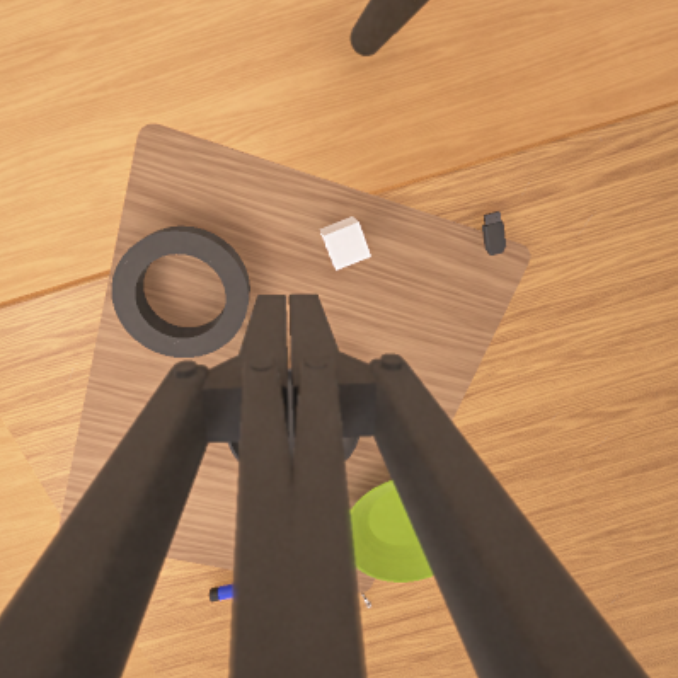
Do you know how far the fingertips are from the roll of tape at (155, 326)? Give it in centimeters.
My estimate: 27.0 centimeters.

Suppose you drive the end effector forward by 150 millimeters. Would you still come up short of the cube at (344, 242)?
yep

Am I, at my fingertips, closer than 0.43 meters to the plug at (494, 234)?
yep

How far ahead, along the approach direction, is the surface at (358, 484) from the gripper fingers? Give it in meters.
About 0.242 meters.

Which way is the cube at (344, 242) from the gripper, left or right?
It's right for the cube at (344, 242).

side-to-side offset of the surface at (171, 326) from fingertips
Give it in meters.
Roughly 0.106 meters to the left.

